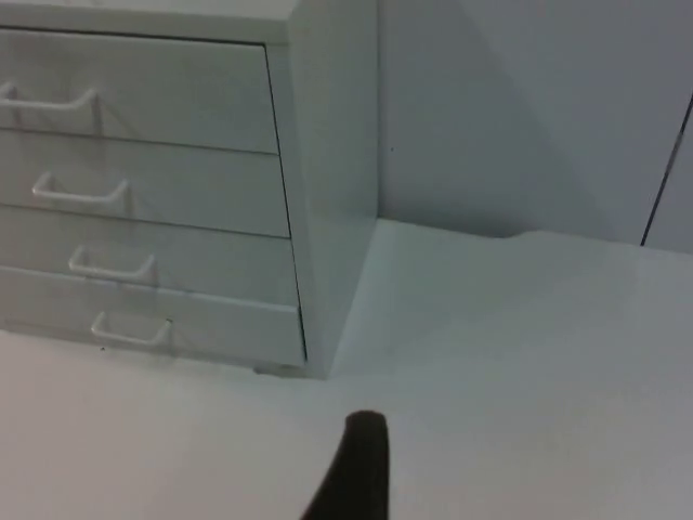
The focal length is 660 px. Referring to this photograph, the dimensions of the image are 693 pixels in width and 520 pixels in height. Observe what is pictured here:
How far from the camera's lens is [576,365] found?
24.60 inches

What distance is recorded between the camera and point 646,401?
0.59m

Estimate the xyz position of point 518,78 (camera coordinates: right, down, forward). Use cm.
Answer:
(16.8, -19.5, 64.6)

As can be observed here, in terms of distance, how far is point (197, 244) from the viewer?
0.53m

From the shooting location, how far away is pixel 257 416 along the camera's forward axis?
0.60 meters

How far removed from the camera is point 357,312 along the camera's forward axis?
68.5 cm

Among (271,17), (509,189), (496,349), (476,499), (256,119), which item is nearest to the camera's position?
(271,17)

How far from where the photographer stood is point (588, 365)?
2.048ft

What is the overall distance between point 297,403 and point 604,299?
1.099 feet

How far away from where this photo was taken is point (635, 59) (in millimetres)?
607

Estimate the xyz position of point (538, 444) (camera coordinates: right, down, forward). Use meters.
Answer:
(0.165, 0.141, 0.565)

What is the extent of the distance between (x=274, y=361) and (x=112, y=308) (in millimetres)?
157

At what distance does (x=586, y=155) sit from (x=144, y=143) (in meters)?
0.45

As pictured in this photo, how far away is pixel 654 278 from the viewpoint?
70.4 centimetres

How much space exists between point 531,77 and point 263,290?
13.12 inches

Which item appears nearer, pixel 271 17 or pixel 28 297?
pixel 271 17

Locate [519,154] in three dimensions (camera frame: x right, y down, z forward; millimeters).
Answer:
(184, -132, 701)

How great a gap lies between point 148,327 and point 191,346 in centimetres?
4.2

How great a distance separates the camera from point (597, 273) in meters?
0.71

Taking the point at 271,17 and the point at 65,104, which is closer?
the point at 271,17

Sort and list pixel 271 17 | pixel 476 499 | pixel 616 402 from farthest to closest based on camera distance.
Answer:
pixel 616 402 → pixel 476 499 → pixel 271 17

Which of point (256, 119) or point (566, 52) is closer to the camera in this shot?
point (256, 119)

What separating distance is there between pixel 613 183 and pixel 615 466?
0.30 m
